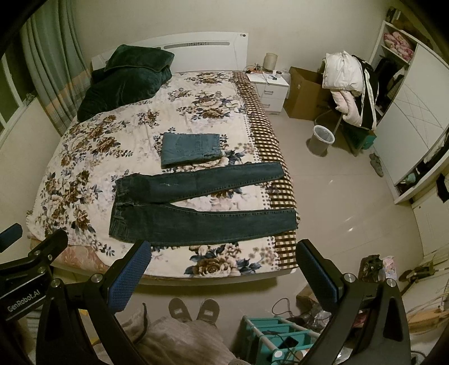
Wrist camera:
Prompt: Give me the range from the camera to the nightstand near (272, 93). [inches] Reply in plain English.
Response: From where the picture was taken, the nightstand near (272, 93) is about 62.5 inches away.

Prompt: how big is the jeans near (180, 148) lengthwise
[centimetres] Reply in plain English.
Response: The overall length of the jeans near (180, 148) works out to 30.9 centimetres.

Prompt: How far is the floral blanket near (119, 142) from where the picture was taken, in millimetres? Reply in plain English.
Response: The floral blanket near (119, 142) appears at a camera distance of 921 millimetres.

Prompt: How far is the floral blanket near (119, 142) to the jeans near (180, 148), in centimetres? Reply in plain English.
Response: Measured point to point, the floral blanket near (119, 142) and the jeans near (180, 148) are 45.4 centimetres apart.

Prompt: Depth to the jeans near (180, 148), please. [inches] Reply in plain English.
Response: The depth of the jeans near (180, 148) is 33.1 inches.

